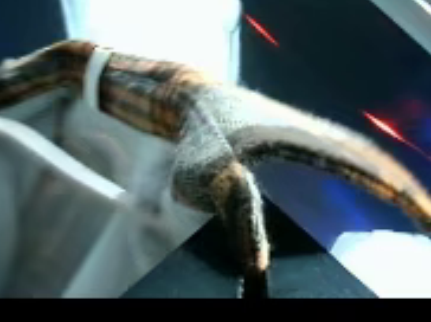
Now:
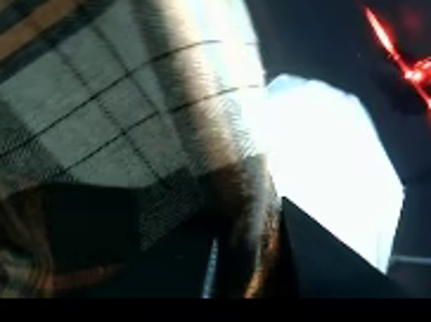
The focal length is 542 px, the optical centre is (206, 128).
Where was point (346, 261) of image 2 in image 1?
on the gripper
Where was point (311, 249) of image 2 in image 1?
on the gripper
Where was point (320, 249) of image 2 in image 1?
on the gripper
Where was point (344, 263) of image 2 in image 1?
on the gripper
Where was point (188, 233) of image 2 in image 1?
on the gripper
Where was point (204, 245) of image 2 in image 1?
on the gripper
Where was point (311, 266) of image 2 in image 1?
on the gripper
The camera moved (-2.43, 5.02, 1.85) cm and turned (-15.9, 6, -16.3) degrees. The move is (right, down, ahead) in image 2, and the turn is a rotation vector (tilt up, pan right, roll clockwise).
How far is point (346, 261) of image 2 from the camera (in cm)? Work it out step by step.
Same point in image 1: it moves with the camera, so can't triangulate
Depth by eye: about 12.3 cm
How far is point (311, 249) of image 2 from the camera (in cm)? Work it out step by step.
Same point in image 1: it moves with the camera, so can't triangulate
Depth by eye: about 12.4 cm
